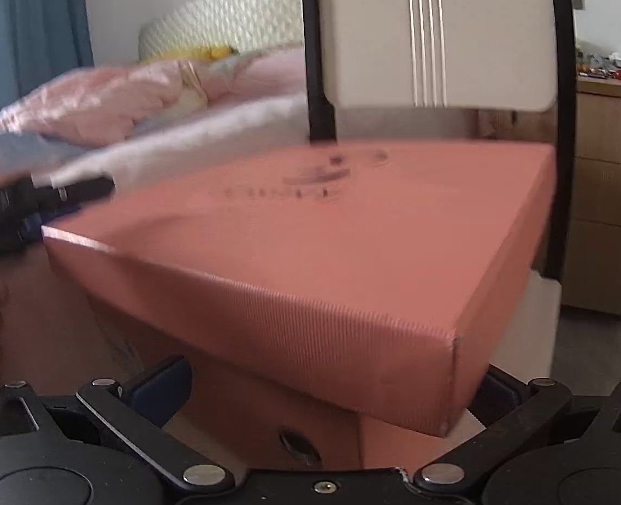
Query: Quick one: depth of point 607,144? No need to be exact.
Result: It's roughly 65 cm from the lens.
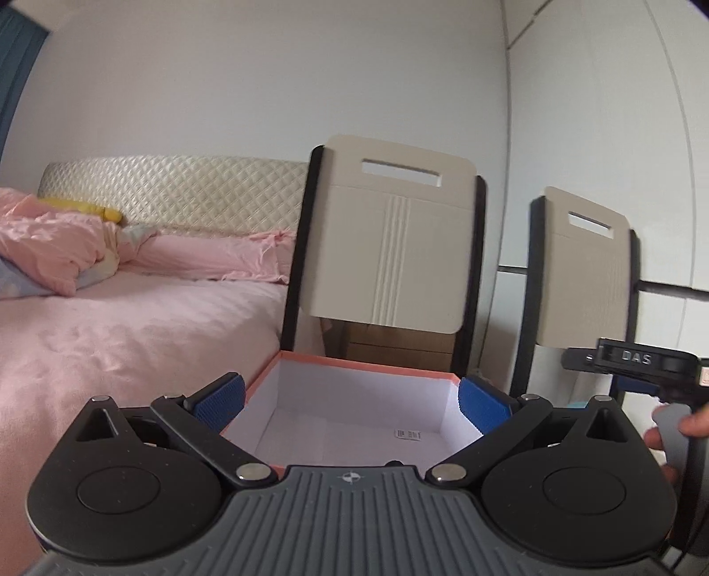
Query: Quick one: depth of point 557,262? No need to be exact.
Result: It's roughly 57 cm from the lens.
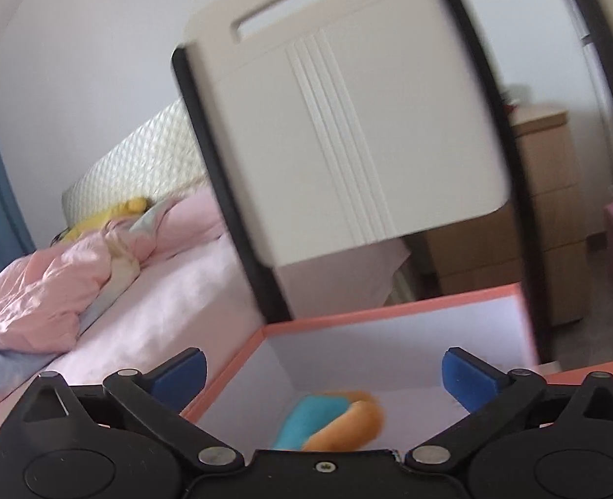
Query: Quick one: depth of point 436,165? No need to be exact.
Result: It's roughly 32 cm from the lens.
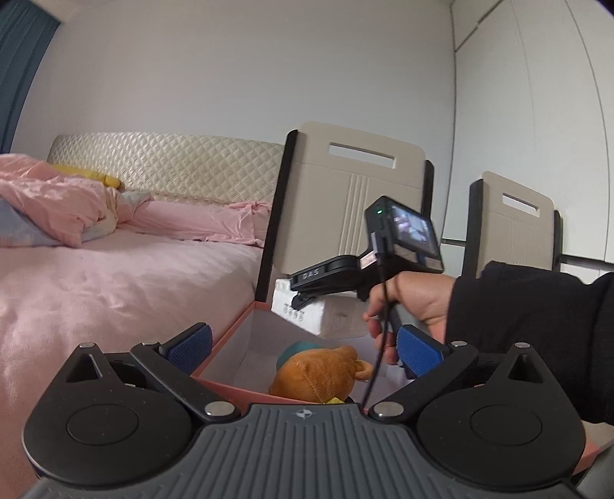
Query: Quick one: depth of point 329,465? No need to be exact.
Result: It's roughly 4 cm from the lens.
